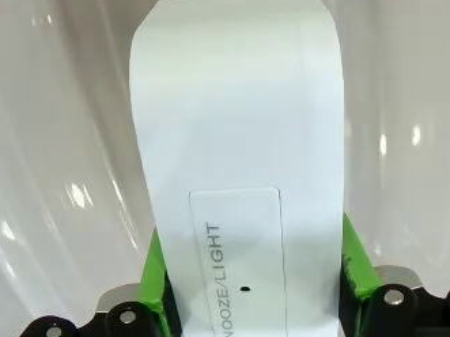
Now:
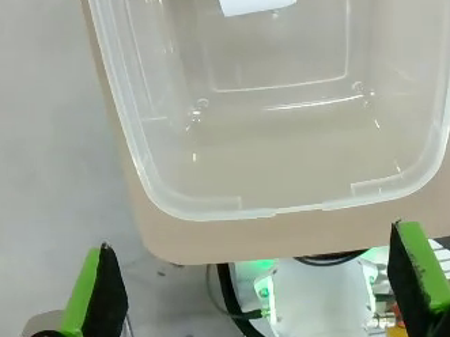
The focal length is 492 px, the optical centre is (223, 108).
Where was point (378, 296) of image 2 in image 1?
out of view
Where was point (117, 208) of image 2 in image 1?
hidden
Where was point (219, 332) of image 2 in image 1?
out of view
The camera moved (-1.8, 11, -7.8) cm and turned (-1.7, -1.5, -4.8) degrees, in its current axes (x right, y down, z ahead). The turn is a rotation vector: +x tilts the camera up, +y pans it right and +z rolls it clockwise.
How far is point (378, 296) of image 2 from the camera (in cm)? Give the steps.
In image 1: out of view, so can't triangulate
Depth ≈ 69.6 cm
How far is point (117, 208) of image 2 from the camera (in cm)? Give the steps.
In image 1: hidden, so can't triangulate
Depth ≈ 159.9 cm
